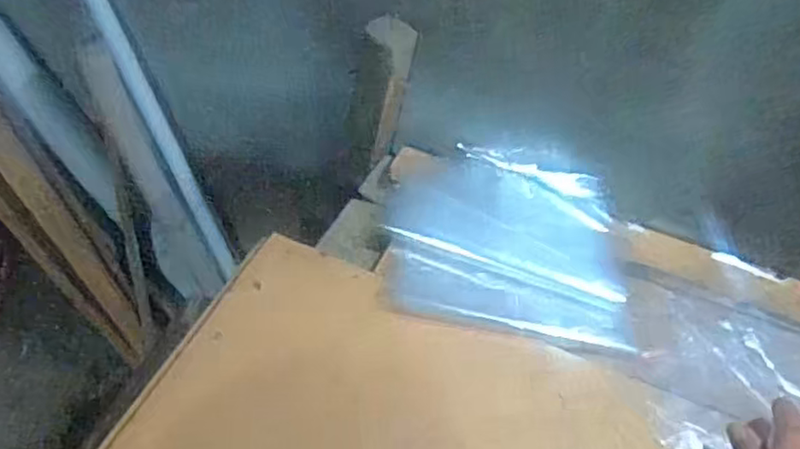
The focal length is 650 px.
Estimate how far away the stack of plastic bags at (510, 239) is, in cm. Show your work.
Edge pixels: (385, 221), (621, 274)
Physical span ≈ 25.9 cm
Apparent span = √((621 - 385)² + (274 - 221)²) = 242 px
Depth = focal length · physical span / apparent span = 650 · 25.9 / 242 = 69.6 cm
